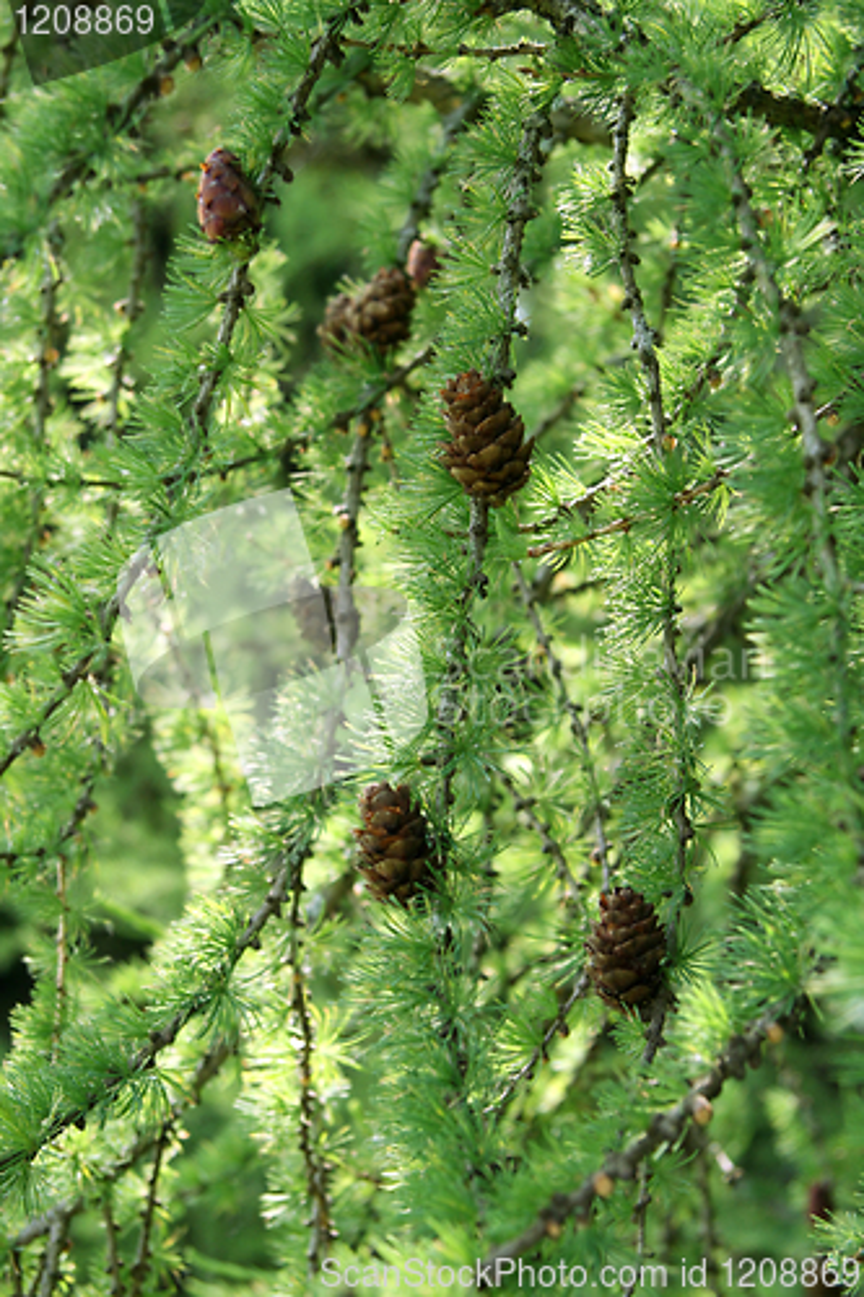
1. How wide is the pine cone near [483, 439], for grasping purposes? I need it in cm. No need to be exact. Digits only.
2
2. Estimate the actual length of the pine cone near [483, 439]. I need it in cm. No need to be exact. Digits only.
3
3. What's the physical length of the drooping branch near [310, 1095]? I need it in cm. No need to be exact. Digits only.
12
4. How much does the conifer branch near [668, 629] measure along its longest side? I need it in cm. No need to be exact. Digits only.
23
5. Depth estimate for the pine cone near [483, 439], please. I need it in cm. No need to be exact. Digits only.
31
